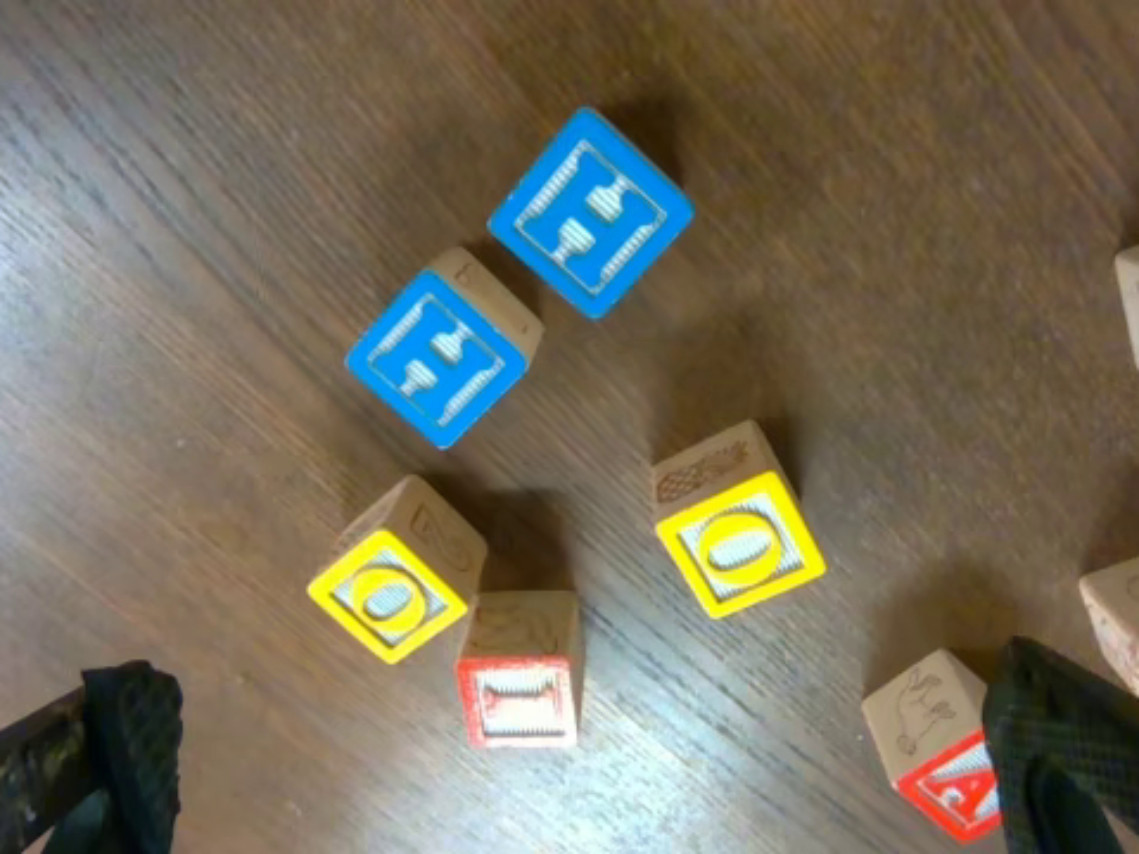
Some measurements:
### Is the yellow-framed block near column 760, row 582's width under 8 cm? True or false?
True.

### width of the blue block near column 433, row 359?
About 3.0 cm.

